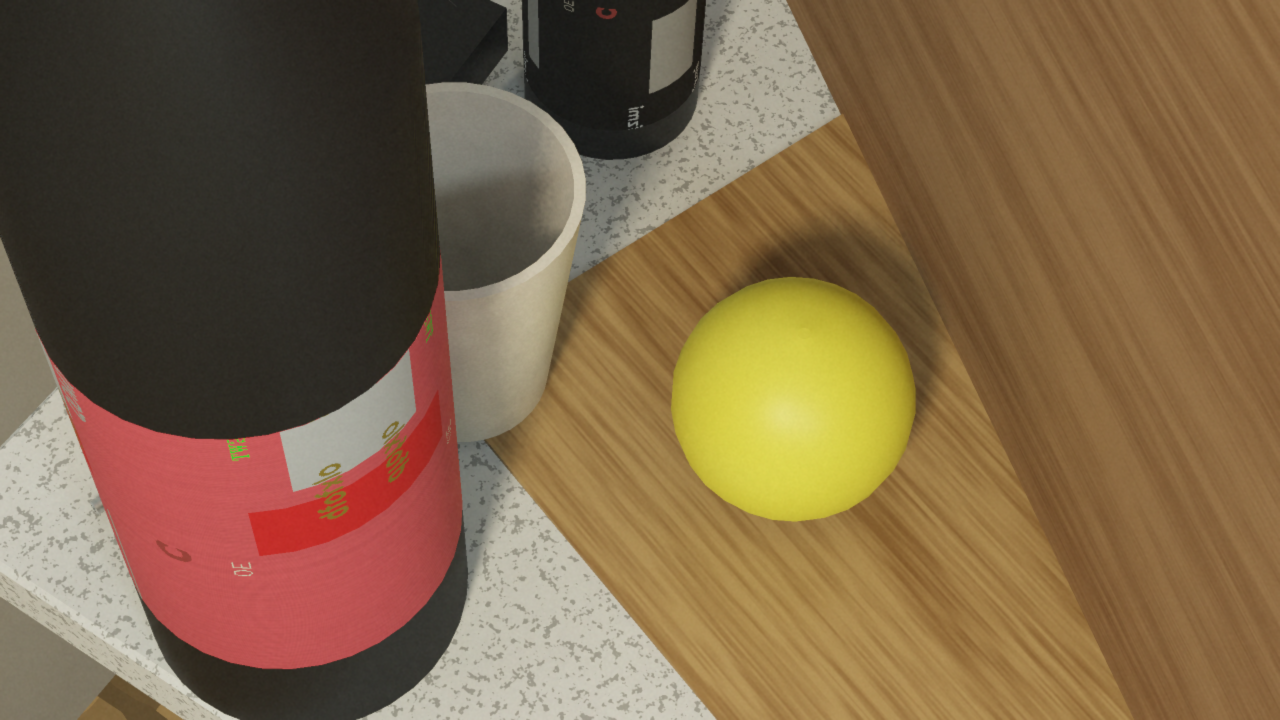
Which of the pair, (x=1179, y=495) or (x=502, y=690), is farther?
(x=502, y=690)

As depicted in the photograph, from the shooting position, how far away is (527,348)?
1.907 feet

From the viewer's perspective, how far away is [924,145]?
0.62 metres

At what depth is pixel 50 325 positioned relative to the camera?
43.0 cm

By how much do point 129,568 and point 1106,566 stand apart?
0.828 feet

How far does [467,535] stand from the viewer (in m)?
0.61

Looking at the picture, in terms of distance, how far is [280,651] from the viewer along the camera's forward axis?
53.2 centimetres

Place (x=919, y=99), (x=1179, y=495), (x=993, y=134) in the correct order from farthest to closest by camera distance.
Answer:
(x=919, y=99) > (x=993, y=134) > (x=1179, y=495)

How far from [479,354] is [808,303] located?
0.09 m

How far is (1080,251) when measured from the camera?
0.54 m

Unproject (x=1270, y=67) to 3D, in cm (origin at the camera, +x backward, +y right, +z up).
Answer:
(-42.3, 12.3, 5.7)

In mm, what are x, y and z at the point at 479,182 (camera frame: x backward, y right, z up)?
(-601, -45, 49)

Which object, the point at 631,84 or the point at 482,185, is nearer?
the point at 482,185

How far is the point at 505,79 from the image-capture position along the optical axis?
694mm

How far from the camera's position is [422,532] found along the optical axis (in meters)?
0.52

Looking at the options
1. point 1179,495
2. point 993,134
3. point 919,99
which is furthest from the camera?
point 919,99

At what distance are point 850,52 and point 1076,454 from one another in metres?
0.16

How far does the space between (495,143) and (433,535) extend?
0.384 ft

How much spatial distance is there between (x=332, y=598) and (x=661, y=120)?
0.22 m

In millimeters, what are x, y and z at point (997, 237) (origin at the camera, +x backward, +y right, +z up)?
(-586, 97, 33)

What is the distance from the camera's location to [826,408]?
559 mm

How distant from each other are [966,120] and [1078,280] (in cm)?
6.7

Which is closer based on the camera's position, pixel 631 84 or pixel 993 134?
pixel 993 134
